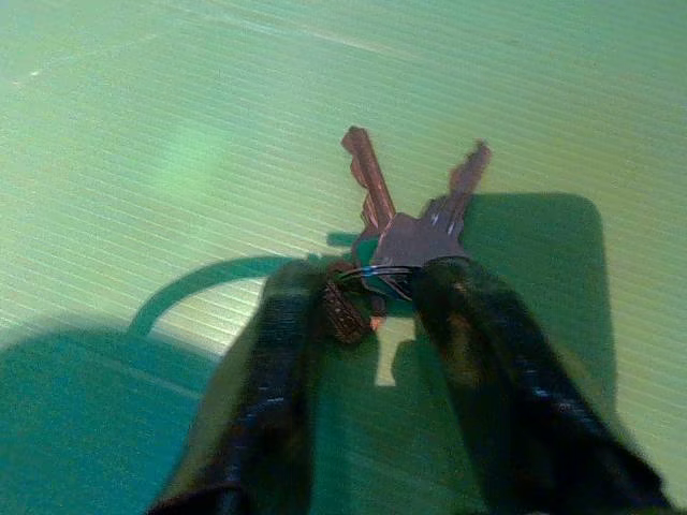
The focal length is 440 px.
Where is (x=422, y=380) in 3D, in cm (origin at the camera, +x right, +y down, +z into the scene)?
(1.7, 2.8, 9.7)

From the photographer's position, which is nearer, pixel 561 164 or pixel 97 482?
pixel 97 482

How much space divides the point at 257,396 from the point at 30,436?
3.05 inches

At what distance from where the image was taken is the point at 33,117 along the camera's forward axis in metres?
0.13

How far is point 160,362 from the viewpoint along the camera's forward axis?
0.352ft

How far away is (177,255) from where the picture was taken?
0.12 m

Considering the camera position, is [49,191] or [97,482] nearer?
[97,482]

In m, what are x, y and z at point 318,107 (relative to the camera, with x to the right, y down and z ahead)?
(-0.008, -0.044, 0.129)

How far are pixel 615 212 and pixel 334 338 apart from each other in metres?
0.09

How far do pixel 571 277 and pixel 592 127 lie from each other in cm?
4.8

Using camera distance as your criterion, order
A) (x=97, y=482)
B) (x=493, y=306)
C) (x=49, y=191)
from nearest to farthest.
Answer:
1. (x=493, y=306)
2. (x=97, y=482)
3. (x=49, y=191)

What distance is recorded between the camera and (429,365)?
0.325ft

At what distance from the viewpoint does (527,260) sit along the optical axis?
114 mm

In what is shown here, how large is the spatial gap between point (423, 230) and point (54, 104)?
0.385 ft

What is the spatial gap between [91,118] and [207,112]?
0.114ft

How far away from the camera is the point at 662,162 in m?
0.12

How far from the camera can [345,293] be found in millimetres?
116

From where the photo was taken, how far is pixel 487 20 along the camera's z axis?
0.14 m

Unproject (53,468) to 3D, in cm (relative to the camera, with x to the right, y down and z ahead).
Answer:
(-6.6, 4.8, 9.9)

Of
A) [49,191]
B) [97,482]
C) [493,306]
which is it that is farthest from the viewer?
[49,191]

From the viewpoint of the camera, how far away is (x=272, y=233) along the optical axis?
0.383 ft

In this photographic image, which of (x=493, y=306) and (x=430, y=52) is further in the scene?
(x=430, y=52)

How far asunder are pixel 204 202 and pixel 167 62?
5.1cm
